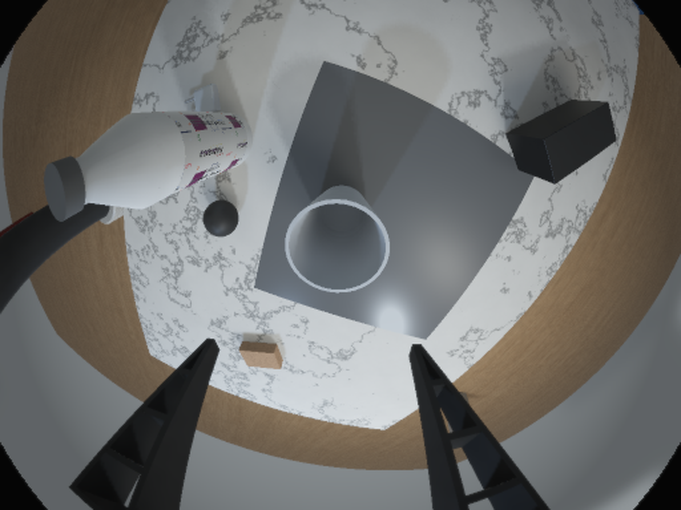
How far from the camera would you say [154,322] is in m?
0.391

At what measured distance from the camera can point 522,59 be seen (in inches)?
6.14

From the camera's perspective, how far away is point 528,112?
0.188m

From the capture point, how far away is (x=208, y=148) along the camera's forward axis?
14.9 centimetres

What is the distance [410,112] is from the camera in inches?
8.22

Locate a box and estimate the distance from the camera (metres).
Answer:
[261, 355], 0.368 metres

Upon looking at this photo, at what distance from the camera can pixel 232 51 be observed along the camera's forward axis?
176mm

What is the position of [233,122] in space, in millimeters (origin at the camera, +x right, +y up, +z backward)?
(-101, 124, -188)

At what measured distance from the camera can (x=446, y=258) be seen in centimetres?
28.8

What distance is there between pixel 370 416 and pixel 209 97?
69.9cm

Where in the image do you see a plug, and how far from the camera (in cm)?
[206, 98], 19.2 cm

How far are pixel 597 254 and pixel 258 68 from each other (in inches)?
77.34

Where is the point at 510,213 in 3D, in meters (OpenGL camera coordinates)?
(0.216, 0.053, -0.252)

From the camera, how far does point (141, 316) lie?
1.278 feet

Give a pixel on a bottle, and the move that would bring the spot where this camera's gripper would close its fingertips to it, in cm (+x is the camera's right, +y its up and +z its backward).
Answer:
[146, 160], offset (-9.3, 9.5, 0.5)

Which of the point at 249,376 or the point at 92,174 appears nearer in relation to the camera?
the point at 92,174

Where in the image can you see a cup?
(337, 242)

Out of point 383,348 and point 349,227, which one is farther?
point 383,348

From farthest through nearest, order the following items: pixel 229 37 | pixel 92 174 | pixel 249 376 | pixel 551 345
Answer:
pixel 551 345 → pixel 249 376 → pixel 229 37 → pixel 92 174

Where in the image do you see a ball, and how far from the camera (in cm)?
(221, 218), 23.4 cm

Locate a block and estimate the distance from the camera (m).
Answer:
(561,138), 0.142 m

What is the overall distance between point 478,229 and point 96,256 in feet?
7.095

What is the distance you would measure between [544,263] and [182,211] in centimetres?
53.6
